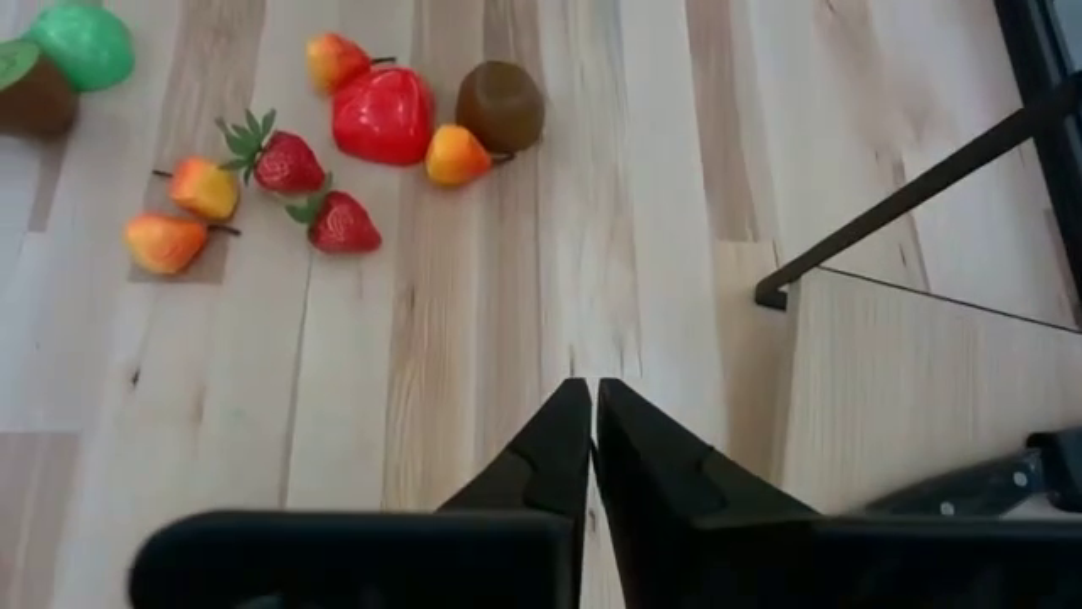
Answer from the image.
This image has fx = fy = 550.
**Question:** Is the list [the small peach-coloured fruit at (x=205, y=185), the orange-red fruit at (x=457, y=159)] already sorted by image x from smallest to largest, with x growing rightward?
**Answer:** yes

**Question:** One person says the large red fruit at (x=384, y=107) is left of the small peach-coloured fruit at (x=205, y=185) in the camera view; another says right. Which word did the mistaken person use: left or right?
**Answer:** left

